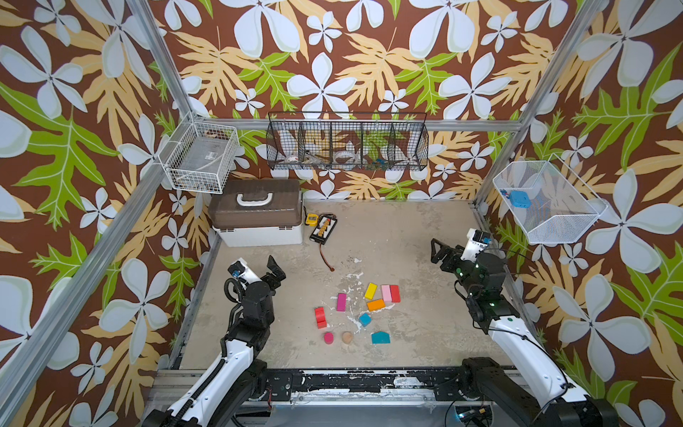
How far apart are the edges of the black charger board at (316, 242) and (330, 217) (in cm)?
13.1
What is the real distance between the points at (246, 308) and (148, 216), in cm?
42.2
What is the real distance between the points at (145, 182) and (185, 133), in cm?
25.2
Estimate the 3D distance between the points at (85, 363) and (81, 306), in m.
0.142
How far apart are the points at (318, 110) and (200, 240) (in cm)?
67.7
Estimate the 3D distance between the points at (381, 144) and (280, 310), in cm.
70.8
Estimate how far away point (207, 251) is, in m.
1.086
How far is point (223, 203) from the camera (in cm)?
106.8
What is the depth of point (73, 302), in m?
0.496
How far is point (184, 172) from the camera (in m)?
0.765
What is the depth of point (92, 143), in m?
0.567
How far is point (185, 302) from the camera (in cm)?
92.9
